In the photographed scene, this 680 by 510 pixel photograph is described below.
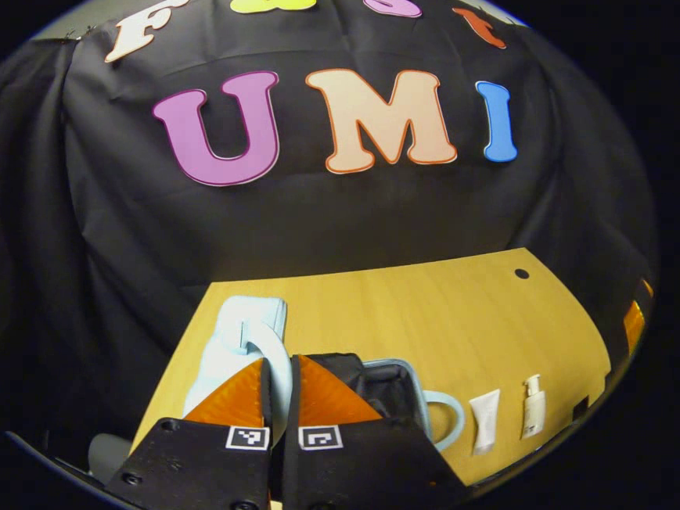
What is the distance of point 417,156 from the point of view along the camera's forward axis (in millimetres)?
579

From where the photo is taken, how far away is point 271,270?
2.336ft

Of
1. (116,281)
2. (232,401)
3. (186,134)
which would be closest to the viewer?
(232,401)

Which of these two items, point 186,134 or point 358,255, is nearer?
point 186,134

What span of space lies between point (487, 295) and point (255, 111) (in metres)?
0.747

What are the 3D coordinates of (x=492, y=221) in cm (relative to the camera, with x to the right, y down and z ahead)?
(52.1, -12.1, 72.4)

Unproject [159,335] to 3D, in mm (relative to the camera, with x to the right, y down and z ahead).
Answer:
(-661, 359, 715)

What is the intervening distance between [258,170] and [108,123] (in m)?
0.476

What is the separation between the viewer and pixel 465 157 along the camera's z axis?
1.964 feet

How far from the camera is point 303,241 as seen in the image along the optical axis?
0.668m

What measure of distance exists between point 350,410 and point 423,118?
0.669m

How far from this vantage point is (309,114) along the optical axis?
478 mm

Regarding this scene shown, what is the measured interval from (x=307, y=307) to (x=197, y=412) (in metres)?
0.514

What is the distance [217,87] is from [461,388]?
2.794 ft

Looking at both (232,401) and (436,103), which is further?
(436,103)

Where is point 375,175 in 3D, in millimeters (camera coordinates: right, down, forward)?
(94, -221, 591)

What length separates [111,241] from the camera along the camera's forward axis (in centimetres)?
52.4

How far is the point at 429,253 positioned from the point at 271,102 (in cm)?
65.0

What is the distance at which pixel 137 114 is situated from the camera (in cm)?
37.3

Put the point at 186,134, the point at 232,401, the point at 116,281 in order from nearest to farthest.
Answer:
1. the point at 232,401
2. the point at 186,134
3. the point at 116,281

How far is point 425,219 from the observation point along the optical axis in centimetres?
69.2

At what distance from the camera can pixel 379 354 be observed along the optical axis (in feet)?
1.474

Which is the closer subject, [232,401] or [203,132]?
[232,401]
